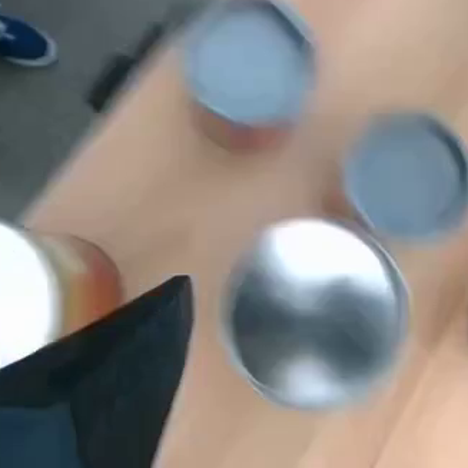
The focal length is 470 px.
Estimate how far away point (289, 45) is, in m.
0.222
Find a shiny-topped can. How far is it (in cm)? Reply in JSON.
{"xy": [315, 309], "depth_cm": 16.9}
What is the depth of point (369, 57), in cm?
28.6
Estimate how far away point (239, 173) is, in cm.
26.7
